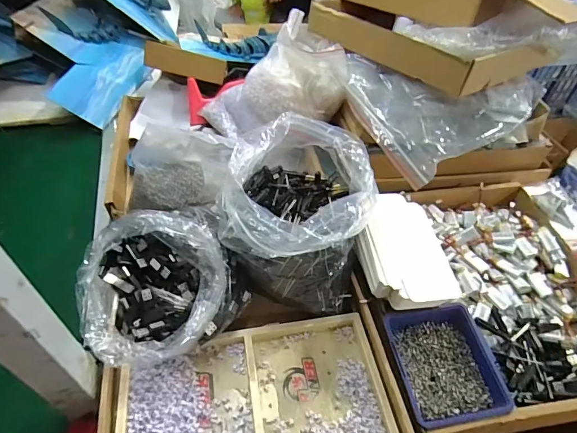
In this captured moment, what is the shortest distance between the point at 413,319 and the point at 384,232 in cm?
13.0

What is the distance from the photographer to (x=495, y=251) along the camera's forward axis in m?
0.629

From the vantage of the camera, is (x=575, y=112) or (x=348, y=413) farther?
(x=575, y=112)

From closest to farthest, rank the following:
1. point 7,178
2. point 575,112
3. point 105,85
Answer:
point 7,178
point 105,85
point 575,112

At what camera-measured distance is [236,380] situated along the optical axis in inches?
20.38

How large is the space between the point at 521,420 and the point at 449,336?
4.69 inches

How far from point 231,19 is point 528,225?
124.8cm

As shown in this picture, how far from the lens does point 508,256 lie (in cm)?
62.0

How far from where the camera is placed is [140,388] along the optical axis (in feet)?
1.616

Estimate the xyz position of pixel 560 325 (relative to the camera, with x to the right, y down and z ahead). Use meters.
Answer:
(0.404, 0.161, 0.581)

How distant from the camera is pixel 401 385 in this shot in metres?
0.474

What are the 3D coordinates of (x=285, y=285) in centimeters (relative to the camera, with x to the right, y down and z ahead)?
(-0.3, 9.2, 52.4)

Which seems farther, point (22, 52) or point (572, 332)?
point (22, 52)

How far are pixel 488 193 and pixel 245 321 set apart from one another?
498 mm

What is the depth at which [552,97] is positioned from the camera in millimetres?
1575

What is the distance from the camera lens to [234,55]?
96.0cm

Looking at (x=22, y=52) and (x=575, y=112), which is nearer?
(x=22, y=52)

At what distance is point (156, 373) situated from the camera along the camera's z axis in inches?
19.88

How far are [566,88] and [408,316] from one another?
60.28 inches

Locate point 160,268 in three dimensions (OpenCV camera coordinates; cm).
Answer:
(-18.2, 7.4, 55.5)

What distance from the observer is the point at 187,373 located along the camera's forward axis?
0.515 m

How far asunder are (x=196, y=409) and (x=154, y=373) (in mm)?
71

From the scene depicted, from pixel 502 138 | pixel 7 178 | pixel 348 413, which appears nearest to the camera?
pixel 348 413
